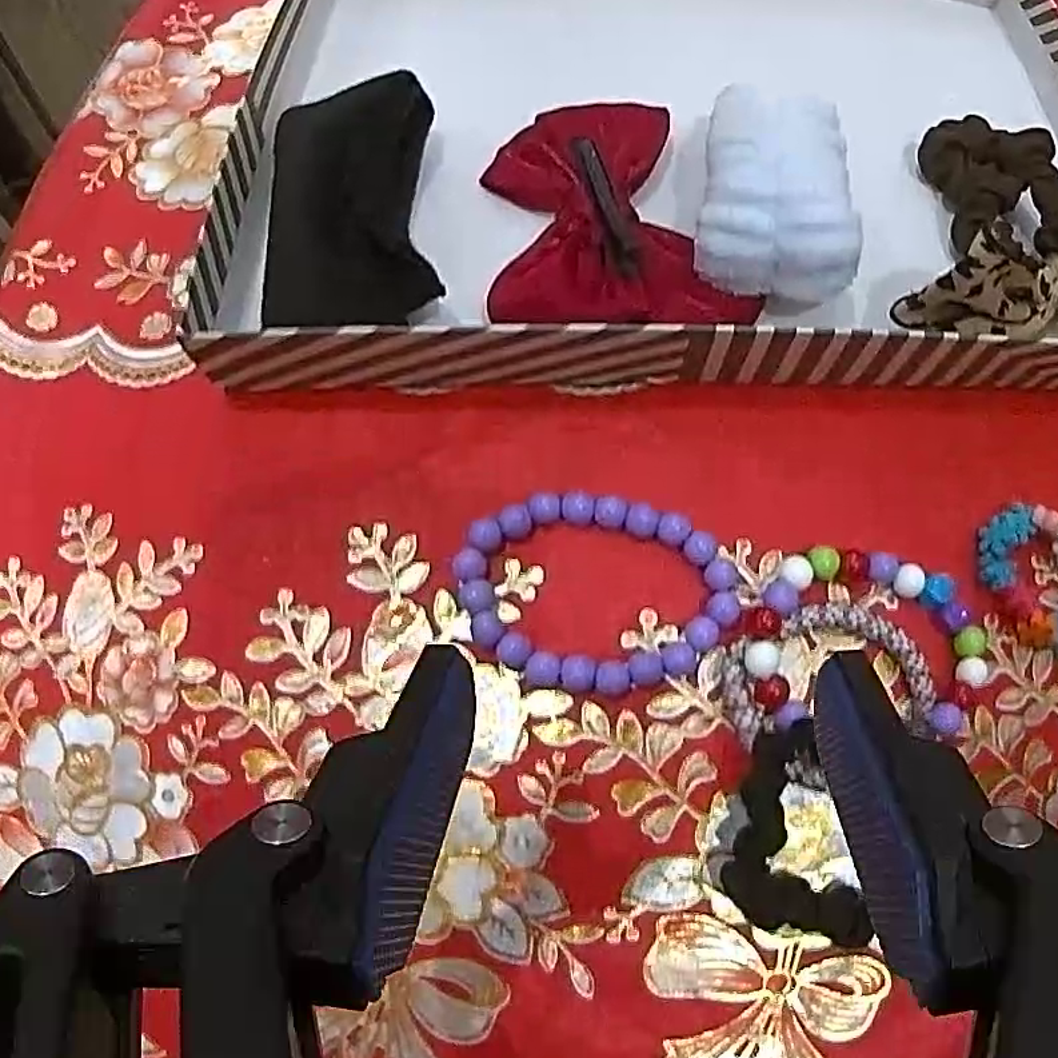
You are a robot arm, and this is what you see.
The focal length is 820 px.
Suppose the red bow leans over sideways onto the white scrunchie near [781, 226]. Which side of the red bow should be propped, left or right, camera's view?
right

If the red bow and the white scrunchie near [781, 226] were accidentally swapped, on which side of the white scrunchie near [781, 226] would the red bow then be, right or left?
right

